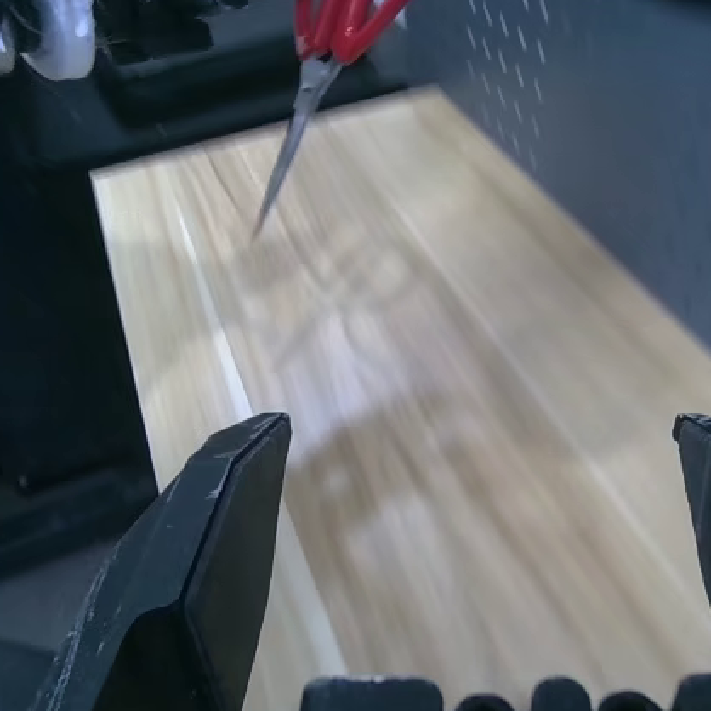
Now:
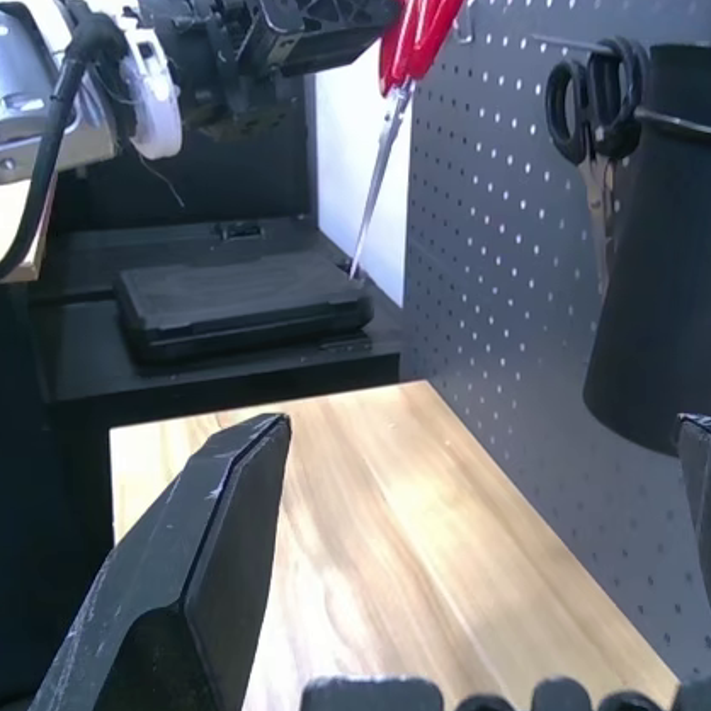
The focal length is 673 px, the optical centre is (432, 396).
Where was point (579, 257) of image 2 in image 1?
out of view
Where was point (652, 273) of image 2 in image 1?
out of view
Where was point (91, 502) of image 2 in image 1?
[109, 277]
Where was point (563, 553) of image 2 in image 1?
[602, 260]
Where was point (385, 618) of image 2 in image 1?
[411, 340]
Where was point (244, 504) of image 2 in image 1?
on the gripper
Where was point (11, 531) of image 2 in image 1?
[37, 313]
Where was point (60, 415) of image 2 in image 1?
[52, 184]
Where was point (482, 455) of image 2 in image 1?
[507, 165]
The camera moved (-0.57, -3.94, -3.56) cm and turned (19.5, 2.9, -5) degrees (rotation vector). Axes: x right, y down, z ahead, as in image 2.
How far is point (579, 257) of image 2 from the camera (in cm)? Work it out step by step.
In image 1: out of view, so can't triangulate
Depth by eye ~ 40.3 cm
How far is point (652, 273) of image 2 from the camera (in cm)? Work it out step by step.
In image 1: out of view, so can't triangulate
Depth by eye ~ 20.4 cm
